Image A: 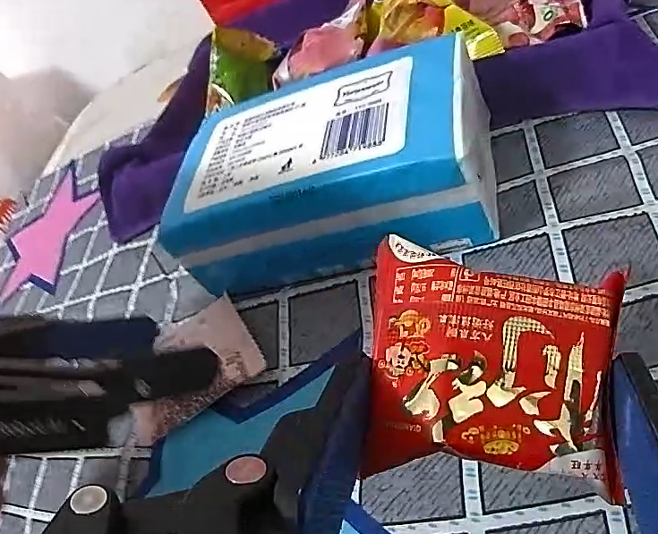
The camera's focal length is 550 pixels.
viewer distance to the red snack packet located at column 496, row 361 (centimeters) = 10.2
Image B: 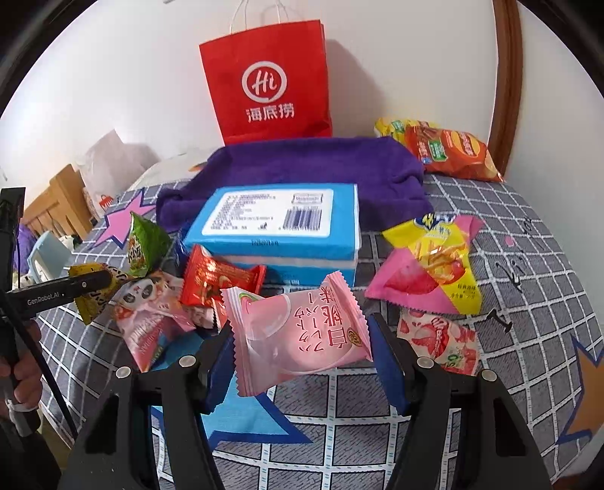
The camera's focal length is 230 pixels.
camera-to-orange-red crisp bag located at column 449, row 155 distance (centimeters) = 31.3
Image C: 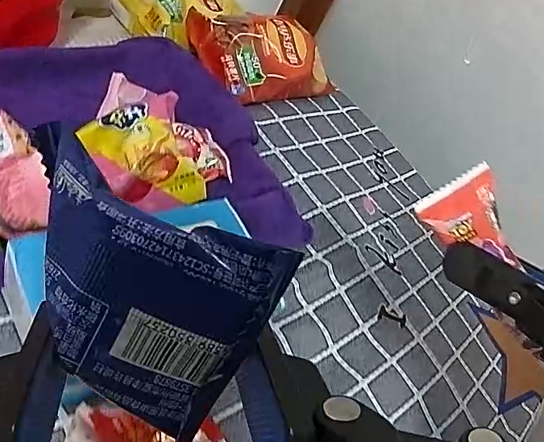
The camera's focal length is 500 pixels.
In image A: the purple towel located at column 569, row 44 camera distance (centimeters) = 23.1
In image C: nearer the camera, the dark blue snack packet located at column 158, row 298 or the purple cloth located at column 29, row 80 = dark blue snack packet
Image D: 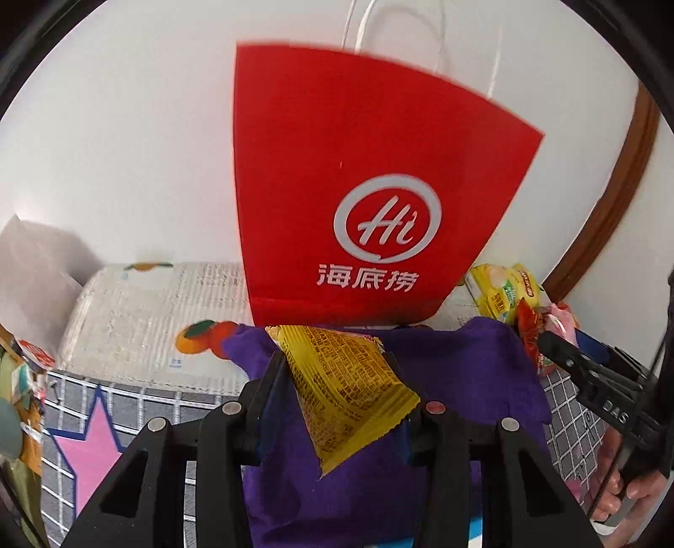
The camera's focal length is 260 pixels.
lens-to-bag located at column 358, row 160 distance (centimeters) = 14.6
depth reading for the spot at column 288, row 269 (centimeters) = 22.2
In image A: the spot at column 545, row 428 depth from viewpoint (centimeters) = 9.7
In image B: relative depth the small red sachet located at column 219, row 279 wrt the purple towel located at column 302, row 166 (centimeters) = -18.7
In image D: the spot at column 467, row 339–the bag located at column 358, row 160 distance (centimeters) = 24.8
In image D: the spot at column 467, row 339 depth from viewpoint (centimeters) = 28.5
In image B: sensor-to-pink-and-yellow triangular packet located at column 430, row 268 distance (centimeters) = 16.6
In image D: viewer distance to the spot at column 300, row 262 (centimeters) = 21.5
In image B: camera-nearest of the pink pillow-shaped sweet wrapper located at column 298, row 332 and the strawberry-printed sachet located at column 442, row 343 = pink pillow-shaped sweet wrapper
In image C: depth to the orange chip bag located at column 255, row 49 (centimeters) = 52.0
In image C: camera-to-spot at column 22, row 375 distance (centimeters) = 7.8
